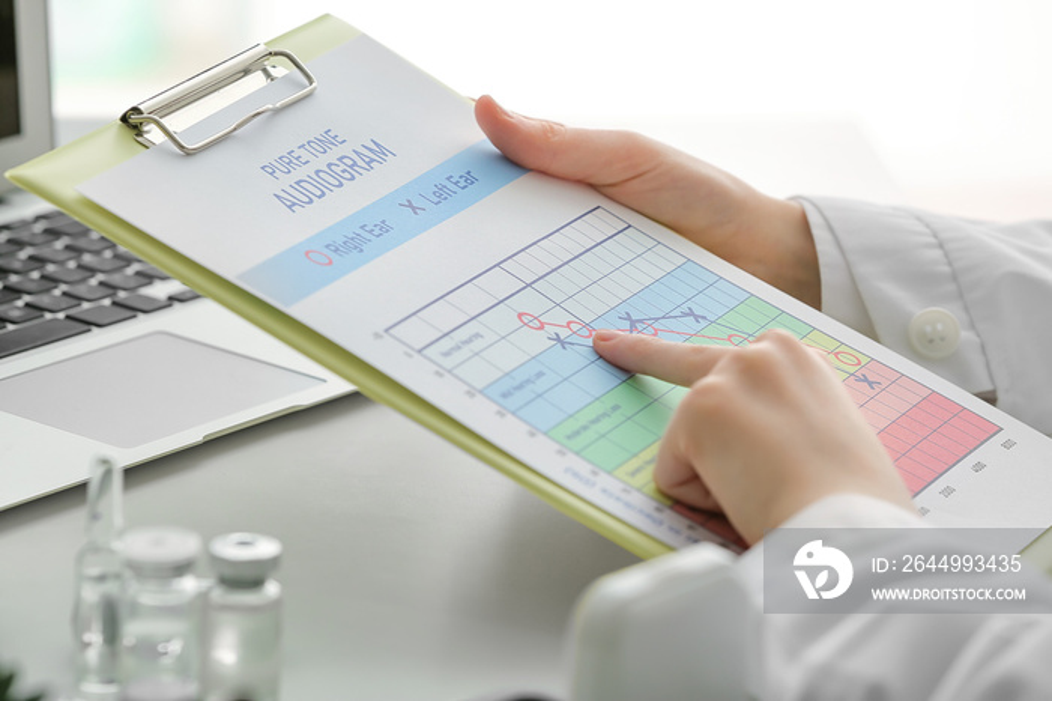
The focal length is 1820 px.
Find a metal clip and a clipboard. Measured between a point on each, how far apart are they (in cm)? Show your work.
Metal clip: at (208, 100), depth ≈ 87.8 cm
Clipboard: at (232, 295), depth ≈ 78.5 cm
Difference in the image plane ≈ 10.1 cm
Depth difference = 87.8 − 78.5 = 9.3 cm
Total distance = √(difference in the image plane² + depth difference²) = √(10.1² + 9.3²) = 13.7 cm
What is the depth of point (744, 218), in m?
1.029
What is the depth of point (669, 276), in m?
0.905
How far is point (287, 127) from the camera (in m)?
0.882
